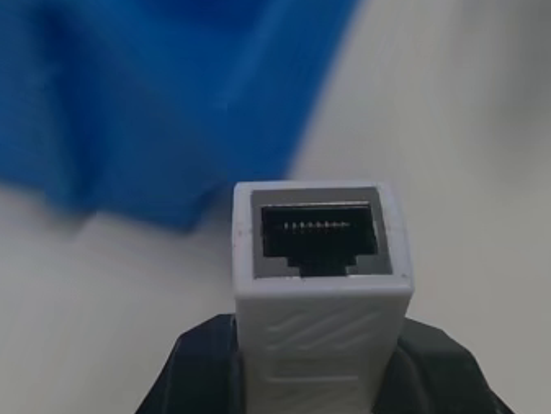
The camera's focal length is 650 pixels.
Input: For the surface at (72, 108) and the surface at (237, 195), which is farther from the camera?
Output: surface at (72, 108)
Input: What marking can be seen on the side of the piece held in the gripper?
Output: It has raised diagonal ridges on its side.
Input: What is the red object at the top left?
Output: It's blue, not red; it's unclear what it is.
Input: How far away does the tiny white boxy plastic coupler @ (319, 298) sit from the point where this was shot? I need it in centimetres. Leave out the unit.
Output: 7.7
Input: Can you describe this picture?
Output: Dark gripper fingers hold a white plastic connector with a network-style socket facing the camera, above a pale surface with a blurry blue object behind it.
